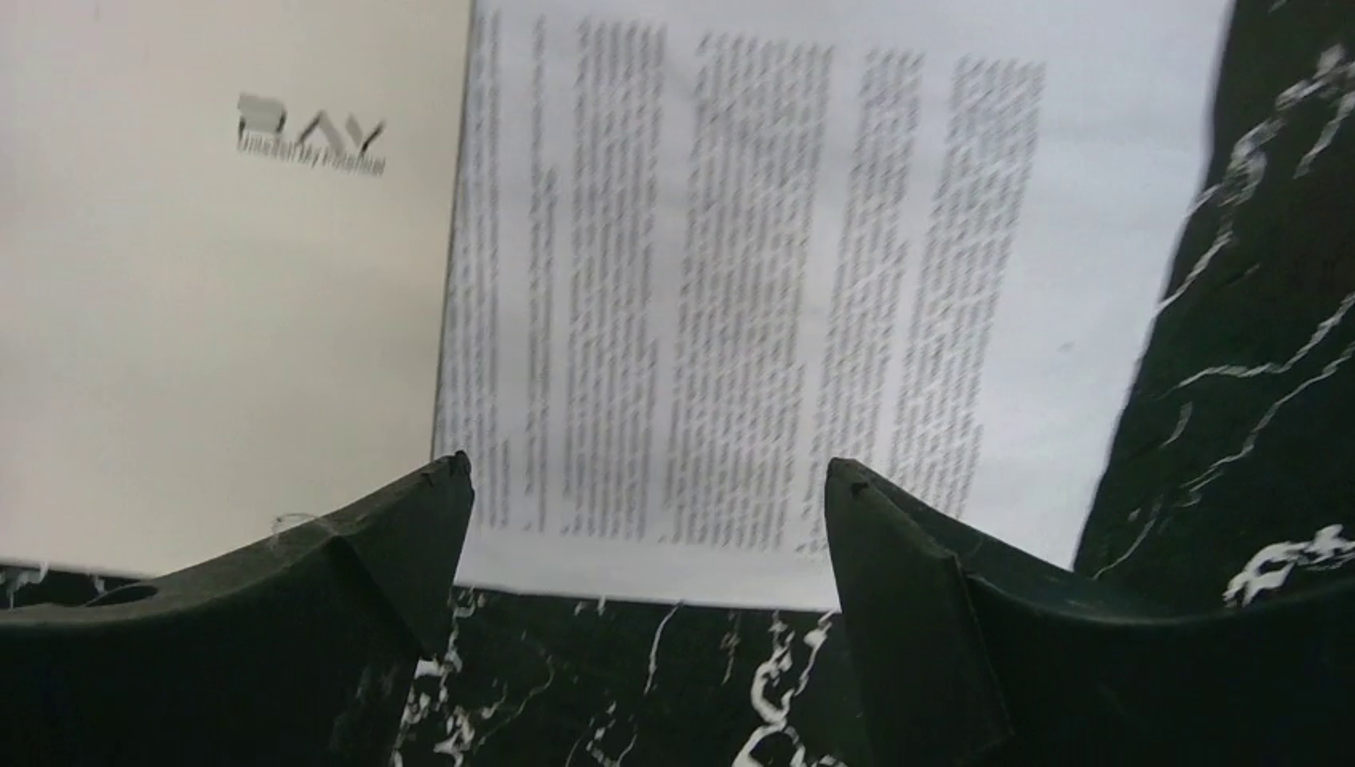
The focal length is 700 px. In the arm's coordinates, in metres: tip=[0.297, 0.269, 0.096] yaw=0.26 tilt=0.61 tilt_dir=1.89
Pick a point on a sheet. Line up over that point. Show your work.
Sheet: at (820, 211)
Going straight down, the gripper lands at: (659, 382)
Offset right in the picture ≈ 0.048 m
Offset up in the picture ≈ 0.053 m
Picture right, in the arm's axes = (cos(yaw), sin(yaw)) = (cos(0.26), sin(0.26)) = (0.966, 0.257)
Picture up, in the arm's axes = (-sin(yaw), cos(yaw)) = (-0.257, 0.966)
Move = offset right × picture right + offset up × picture up = 0.048 × (0.966, 0.257) + 0.053 × (-0.257, 0.966) = (0.033, 0.064) m
New position = tip + move = (0.297, 0.269) + (0.033, 0.064) = (0.330, 0.333) m
Distance to move = √(0.033² + 0.064²) = 0.072 m
Already lined up (within 0.02 m)? 0.072 ≥ 0.02, so no
